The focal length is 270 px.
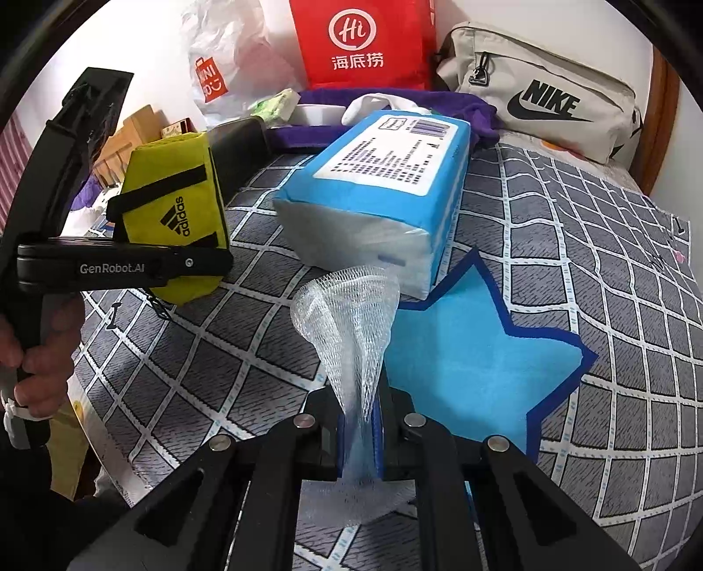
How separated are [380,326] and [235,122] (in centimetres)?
29.9

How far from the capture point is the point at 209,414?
124mm

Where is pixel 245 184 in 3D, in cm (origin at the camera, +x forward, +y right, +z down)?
(25.9, -12.2, -12.5)

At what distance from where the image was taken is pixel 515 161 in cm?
23.0

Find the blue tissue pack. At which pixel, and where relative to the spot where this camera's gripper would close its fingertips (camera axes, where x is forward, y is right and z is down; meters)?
[374,198], offset (-0.008, 0.007, -0.084)

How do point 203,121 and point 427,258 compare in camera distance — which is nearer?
point 427,258

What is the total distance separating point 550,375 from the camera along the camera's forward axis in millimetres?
105

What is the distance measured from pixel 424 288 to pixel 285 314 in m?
0.08

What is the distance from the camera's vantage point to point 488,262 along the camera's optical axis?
0.16m

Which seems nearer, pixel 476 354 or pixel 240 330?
pixel 476 354

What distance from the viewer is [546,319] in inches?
4.89

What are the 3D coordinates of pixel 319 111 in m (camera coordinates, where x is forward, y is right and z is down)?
(0.290, -0.050, -0.245)

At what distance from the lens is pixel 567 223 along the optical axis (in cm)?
17.0

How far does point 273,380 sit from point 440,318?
9.5cm

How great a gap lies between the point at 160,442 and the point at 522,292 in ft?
0.78

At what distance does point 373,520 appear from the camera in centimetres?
8.4

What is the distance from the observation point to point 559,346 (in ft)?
0.36

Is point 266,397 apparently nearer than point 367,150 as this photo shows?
Yes
